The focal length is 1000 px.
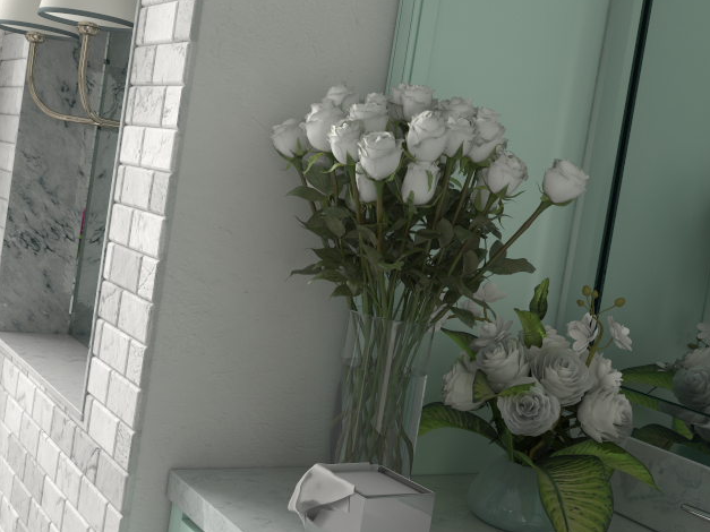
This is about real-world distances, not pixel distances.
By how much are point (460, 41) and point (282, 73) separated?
0.32 metres

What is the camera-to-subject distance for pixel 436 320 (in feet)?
4.84

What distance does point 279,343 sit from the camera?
1.65 meters

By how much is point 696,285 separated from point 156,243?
0.87 metres

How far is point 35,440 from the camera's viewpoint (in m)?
1.95

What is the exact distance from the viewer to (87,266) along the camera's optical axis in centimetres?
234

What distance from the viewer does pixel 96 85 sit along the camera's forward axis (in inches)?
92.5

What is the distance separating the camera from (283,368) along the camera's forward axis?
1663 mm

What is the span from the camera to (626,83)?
1.80 m

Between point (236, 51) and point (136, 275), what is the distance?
0.39m

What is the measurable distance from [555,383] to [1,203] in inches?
57.3

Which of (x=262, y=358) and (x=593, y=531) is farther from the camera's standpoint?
(x=262, y=358)

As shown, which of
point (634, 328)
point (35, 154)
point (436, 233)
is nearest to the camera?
point (436, 233)

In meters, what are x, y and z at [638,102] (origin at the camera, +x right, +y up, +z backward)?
(0.50, 0.29, -1.80)

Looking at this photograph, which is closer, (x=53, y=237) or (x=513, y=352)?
(x=513, y=352)

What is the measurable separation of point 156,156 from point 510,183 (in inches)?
22.0

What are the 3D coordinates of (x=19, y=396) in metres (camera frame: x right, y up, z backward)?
(-0.70, -0.27, -2.07)

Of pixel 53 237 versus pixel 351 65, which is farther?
pixel 53 237

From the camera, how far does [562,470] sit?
1.48 metres

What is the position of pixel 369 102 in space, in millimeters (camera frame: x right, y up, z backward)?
(21, 232, -1422)

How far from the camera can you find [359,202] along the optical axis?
53.7 inches

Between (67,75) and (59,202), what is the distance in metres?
0.30

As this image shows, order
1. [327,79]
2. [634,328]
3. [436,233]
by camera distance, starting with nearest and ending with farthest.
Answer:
[436,233] < [327,79] < [634,328]
